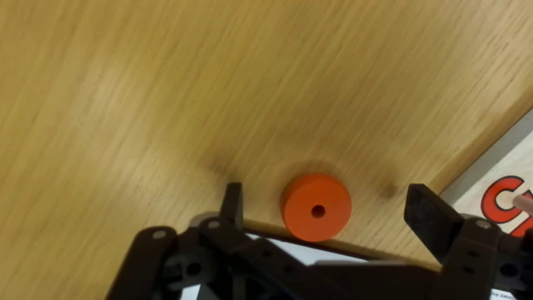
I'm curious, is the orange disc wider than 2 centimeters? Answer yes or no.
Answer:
yes
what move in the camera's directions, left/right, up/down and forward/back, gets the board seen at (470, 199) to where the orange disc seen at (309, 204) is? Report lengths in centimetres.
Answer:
left 8.5 centimeters; down 0.2 centimeters; back 0.4 centimeters
